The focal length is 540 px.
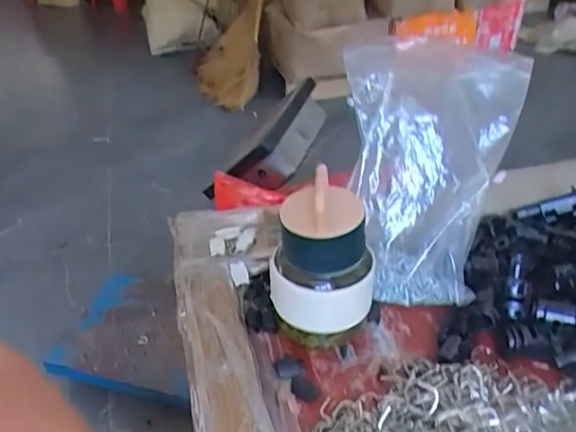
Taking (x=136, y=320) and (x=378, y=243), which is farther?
(x=136, y=320)

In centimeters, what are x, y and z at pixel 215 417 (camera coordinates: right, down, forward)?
(-4.7, 13.1, 35.2)

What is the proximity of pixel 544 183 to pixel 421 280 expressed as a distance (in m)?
0.211

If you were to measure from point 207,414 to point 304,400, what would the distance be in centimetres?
7.1

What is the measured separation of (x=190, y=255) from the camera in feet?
1.635

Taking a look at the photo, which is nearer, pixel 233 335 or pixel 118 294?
pixel 233 335

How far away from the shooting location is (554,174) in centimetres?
58.0

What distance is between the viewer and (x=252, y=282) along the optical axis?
1.576ft

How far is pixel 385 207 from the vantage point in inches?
18.57

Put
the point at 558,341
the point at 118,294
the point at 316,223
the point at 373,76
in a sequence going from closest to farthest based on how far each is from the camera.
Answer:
the point at 316,223 → the point at 558,341 → the point at 373,76 → the point at 118,294

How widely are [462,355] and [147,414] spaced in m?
0.934

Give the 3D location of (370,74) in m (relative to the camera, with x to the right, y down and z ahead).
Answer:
(0.071, -0.123, 0.469)

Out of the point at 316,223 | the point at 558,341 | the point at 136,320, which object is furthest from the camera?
the point at 136,320

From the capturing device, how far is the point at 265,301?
46.5 cm

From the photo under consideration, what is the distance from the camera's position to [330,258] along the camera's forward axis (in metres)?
0.374

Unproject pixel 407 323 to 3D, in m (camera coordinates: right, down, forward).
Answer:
(0.100, 0.089, 0.451)

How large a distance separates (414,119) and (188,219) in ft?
0.792

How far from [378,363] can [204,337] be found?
134 mm

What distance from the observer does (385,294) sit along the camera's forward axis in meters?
0.463

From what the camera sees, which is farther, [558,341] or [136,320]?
[136,320]

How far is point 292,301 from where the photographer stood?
1.270ft

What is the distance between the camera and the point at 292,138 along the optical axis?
85.4cm

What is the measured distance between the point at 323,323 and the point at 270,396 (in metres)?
0.064
